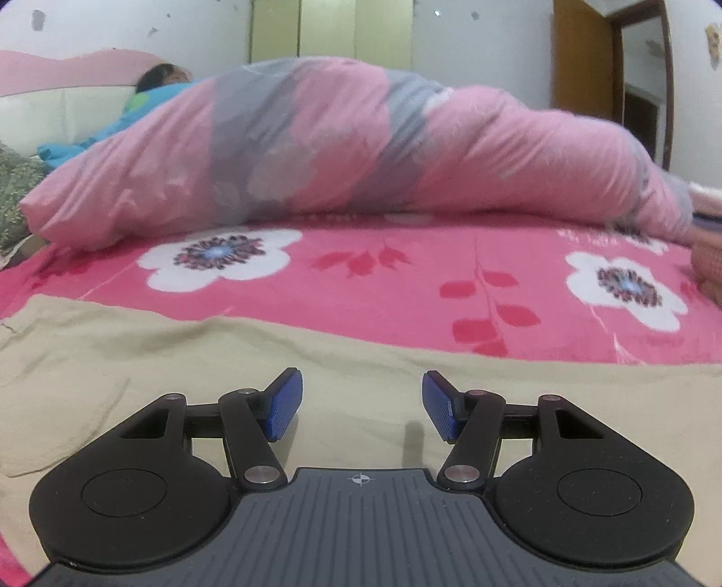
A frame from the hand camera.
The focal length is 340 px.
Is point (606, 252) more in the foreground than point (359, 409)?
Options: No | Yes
No
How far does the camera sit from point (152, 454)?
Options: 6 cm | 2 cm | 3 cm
6 cm
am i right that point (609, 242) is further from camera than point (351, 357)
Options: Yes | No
Yes
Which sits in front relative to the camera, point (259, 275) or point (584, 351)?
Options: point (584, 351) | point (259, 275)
point (584, 351)
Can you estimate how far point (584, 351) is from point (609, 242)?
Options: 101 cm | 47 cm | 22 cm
47 cm
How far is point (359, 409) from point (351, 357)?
5 cm
